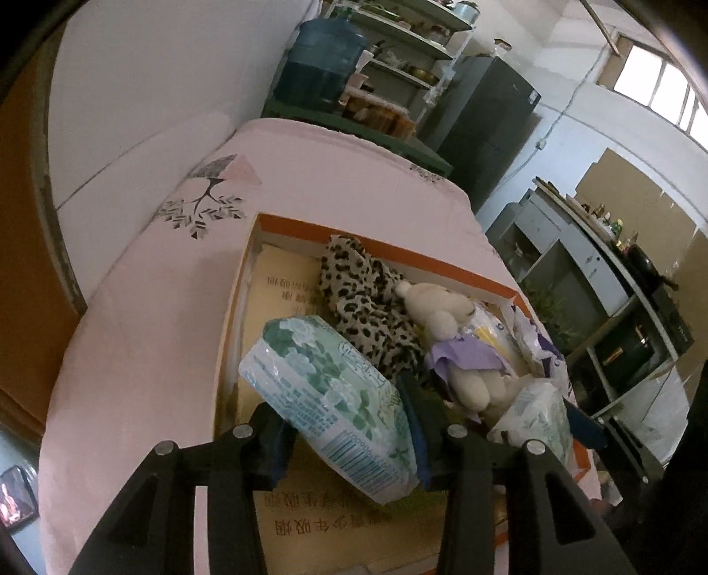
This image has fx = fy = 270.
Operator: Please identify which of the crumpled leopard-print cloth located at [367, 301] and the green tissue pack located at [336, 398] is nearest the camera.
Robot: Looks like the green tissue pack.
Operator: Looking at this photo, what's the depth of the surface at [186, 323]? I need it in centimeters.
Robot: It's roughly 13.8 cm from the lens.
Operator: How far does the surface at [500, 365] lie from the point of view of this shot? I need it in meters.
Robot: I'd say 0.143 m.
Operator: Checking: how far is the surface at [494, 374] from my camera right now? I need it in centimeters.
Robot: Its depth is about 14.0 cm.
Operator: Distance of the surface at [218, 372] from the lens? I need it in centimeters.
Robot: 10.0 cm from the camera.
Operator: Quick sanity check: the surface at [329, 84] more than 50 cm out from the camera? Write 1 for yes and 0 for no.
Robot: 1
